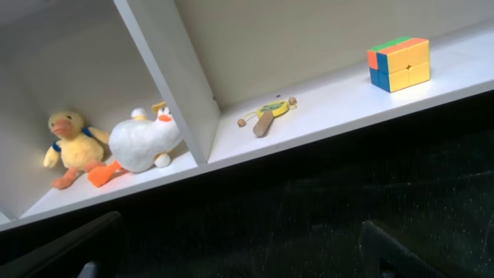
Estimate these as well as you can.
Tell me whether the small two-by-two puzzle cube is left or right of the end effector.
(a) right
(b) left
(a)
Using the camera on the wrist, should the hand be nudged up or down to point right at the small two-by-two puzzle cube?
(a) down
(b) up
(b)
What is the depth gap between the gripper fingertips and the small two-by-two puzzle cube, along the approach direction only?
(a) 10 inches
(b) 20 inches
(a)
